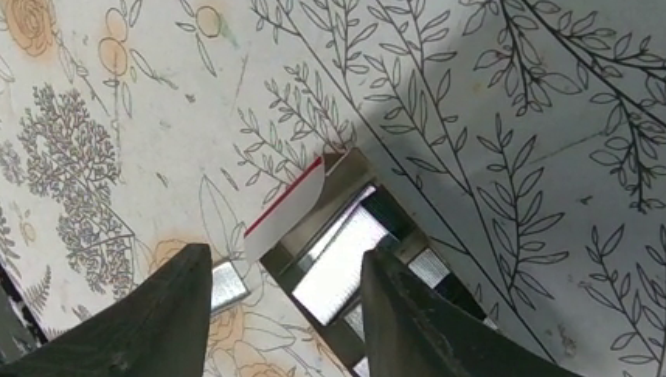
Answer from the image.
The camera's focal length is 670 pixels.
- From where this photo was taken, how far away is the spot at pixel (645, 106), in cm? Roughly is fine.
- About 12 centimetres.
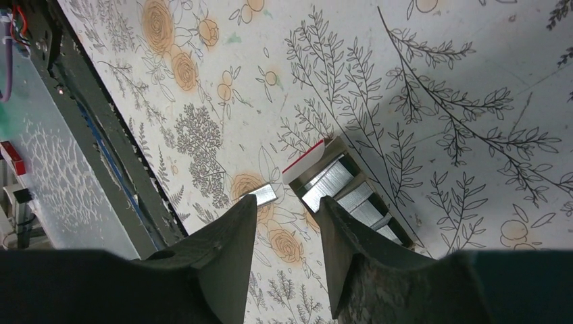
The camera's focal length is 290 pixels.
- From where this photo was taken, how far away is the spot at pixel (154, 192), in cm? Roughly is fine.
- About 29 centimetres.
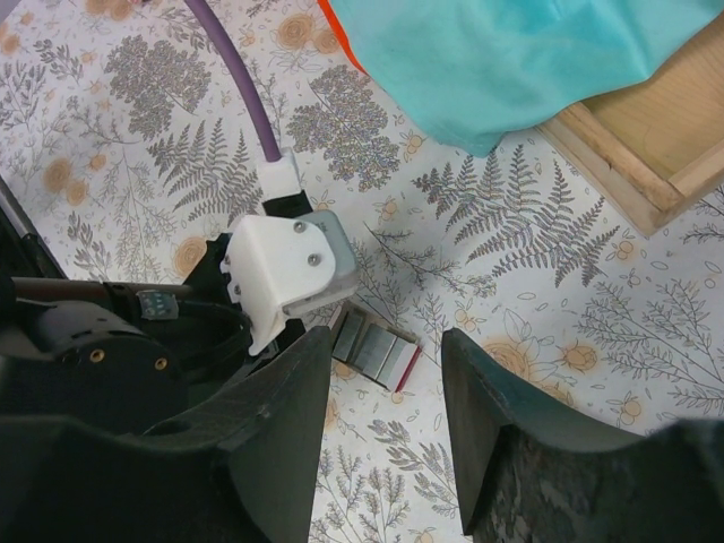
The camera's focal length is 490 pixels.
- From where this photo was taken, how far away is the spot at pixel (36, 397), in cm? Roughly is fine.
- About 15 centimetres.
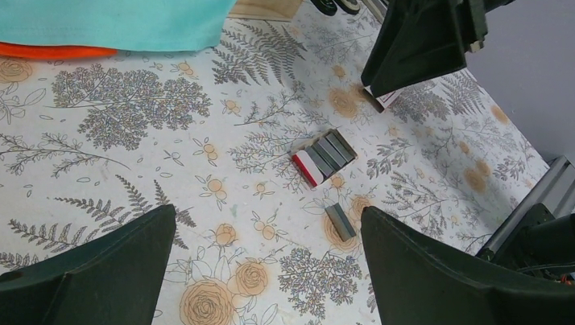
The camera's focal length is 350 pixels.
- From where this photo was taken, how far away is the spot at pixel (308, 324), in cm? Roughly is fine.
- About 27 centimetres.
